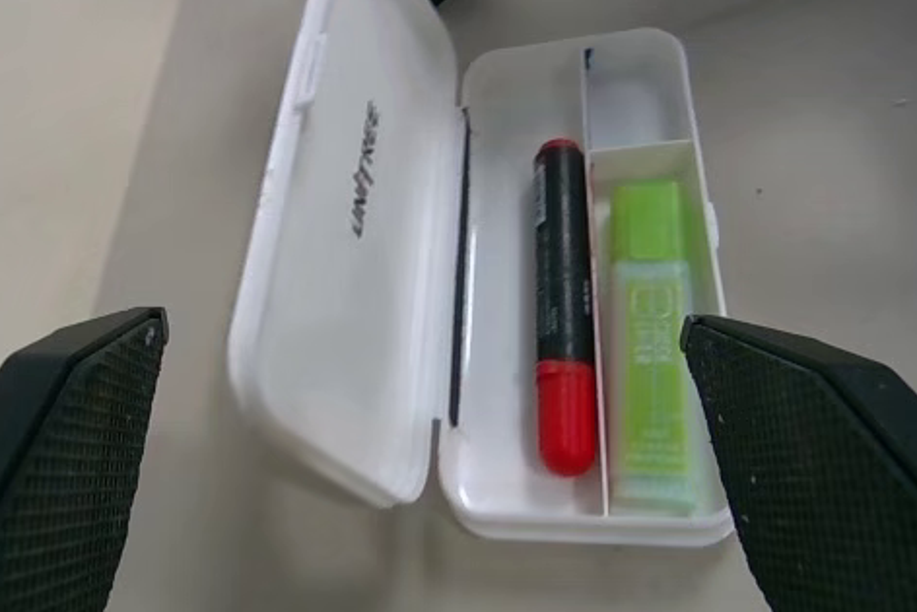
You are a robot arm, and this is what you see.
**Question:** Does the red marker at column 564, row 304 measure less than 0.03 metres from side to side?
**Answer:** yes

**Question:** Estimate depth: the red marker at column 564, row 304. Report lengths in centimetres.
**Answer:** 24.2 centimetres

